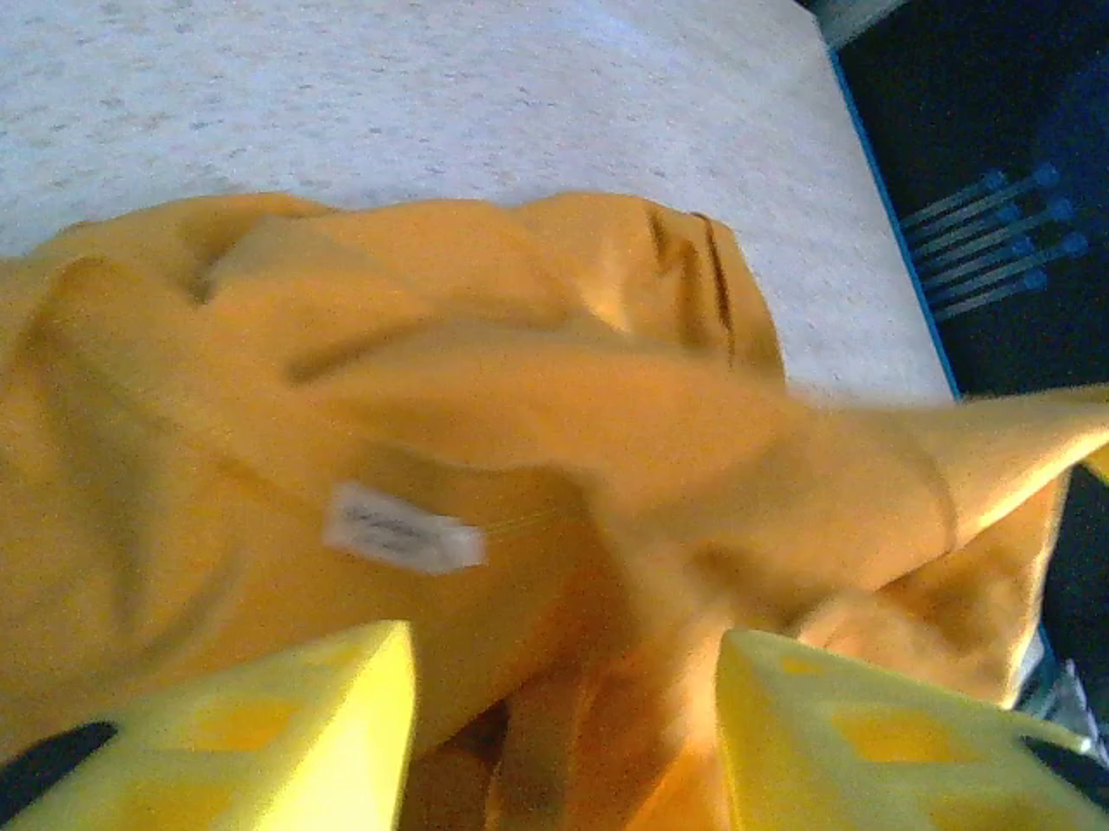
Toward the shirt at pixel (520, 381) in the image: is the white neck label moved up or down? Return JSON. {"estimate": "up"}
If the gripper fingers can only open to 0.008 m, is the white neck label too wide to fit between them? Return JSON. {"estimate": true}
